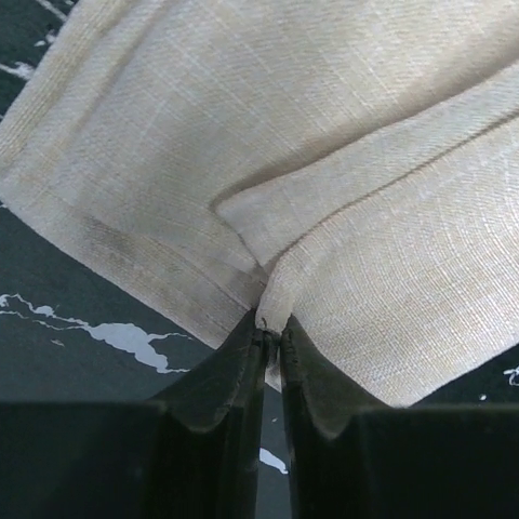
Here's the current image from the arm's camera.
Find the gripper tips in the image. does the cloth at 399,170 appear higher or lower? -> higher
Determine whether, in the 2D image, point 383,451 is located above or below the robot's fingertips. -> below
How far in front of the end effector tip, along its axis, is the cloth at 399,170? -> 20 mm
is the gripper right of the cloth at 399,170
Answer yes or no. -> no
